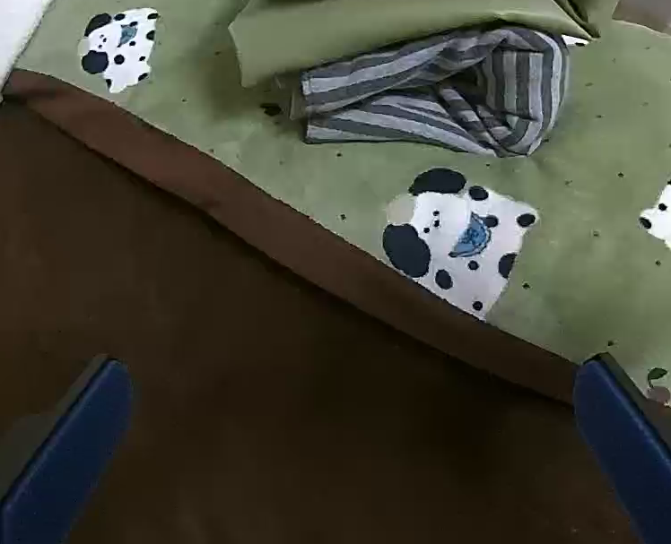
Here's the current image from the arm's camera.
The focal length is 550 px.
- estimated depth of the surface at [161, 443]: 36.2cm.
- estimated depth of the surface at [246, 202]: 41.9cm.
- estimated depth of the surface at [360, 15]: 32.6cm.
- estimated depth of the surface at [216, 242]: 46.5cm.
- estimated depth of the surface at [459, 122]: 39.6cm.
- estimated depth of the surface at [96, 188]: 50.6cm.
